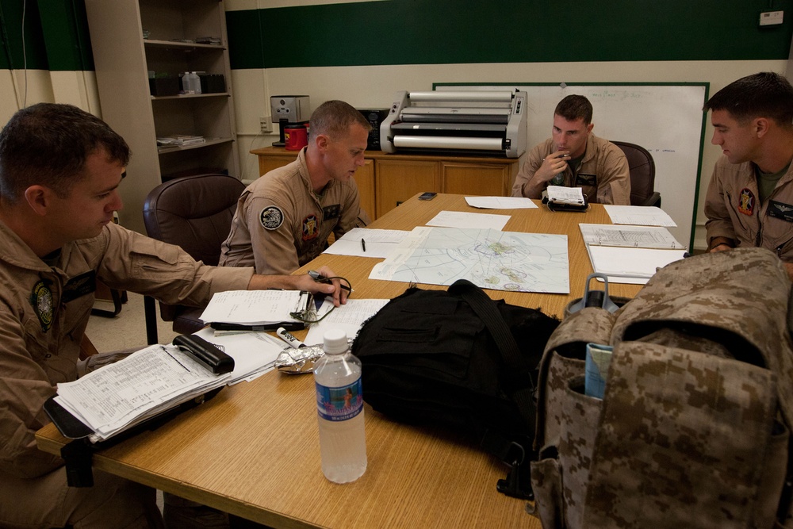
(1) Check the length of the plastic water bottle at (339,410). Use cm.
Solution: ~20.6 cm
(2) Determine the physical width of the plastic water bottle at (339,410). Use cm.
Solution: ~6.0 cm
(3) Is the clipboard with papers at (139,390) or the plastic water bottle at (339,410) the nearer one?
Solution: the plastic water bottle
(4) Give your best guess for how wide the black backpack at (458,368) is. Use cm.
Solution: ~28.6 cm
